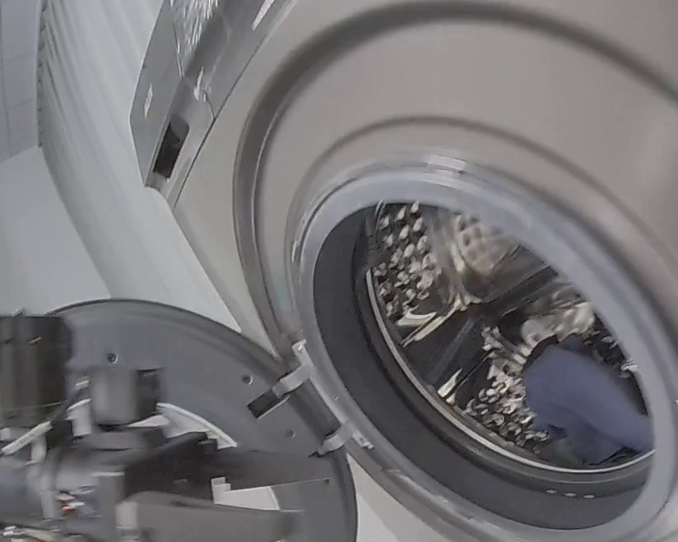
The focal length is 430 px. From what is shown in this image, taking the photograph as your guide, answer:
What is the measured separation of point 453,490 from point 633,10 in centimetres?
39.3

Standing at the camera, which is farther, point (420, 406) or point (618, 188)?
point (420, 406)

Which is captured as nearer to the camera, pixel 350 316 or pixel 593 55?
pixel 593 55

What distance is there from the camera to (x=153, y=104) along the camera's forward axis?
1.374 ft

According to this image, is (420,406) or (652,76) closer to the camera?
(652,76)

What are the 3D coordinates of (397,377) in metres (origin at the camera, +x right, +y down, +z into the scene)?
(0.055, 0.105, 0.427)

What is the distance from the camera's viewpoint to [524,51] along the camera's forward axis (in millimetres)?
145

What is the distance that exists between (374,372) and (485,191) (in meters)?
0.27

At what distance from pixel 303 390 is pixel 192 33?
0.31 m

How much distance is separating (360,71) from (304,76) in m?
0.04

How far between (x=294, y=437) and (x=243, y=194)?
0.23 metres

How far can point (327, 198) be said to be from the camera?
10.92 inches

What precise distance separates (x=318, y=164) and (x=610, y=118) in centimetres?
17.9

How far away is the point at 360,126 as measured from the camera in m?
0.23

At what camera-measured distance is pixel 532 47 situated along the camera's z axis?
141 mm

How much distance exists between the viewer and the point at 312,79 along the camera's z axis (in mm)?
239

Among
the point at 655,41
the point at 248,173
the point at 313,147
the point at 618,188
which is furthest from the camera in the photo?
the point at 248,173

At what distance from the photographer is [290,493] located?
406mm

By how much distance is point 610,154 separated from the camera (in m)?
0.14

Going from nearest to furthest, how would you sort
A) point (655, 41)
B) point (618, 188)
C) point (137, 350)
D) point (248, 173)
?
point (655, 41) < point (618, 188) < point (248, 173) < point (137, 350)

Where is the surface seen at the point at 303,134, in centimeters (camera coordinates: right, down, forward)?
(-2.4, -8.2, 27.2)

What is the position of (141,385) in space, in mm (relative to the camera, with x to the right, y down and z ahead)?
(-117, 60, 251)

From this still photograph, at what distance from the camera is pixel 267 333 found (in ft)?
1.48
